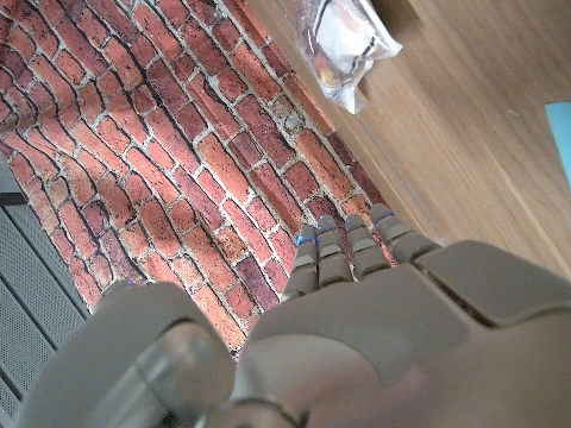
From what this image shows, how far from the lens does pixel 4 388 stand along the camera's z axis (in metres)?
1.04

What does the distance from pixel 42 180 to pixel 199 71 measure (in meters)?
0.61

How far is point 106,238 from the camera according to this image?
2.473 ft

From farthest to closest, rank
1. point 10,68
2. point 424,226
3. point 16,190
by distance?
point 16,190 → point 10,68 → point 424,226

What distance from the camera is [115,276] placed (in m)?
0.73

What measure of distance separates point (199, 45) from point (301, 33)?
2.041ft

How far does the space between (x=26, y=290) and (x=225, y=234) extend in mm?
1241

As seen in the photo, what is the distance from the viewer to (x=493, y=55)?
0.424ft

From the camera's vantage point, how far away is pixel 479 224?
25.8cm

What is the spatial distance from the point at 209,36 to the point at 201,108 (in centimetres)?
19.7

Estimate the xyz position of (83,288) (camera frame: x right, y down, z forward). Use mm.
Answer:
(-577, 197, 765)

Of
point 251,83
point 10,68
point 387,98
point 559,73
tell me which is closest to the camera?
point 559,73

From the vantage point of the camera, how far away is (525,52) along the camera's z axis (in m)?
0.11

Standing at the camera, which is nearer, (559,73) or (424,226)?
(559,73)

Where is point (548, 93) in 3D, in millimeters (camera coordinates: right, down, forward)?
(117, -49, 116)

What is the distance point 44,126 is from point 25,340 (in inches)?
37.11

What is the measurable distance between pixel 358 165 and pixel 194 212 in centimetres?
46.4

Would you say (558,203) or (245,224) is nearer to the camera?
(558,203)

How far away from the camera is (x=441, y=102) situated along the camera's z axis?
19.2cm

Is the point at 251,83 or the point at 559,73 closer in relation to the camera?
the point at 559,73

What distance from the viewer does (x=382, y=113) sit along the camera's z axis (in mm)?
313

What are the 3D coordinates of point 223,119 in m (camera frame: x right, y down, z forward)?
(-0.159, -0.222, 0.688)

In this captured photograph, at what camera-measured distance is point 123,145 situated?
0.75 m
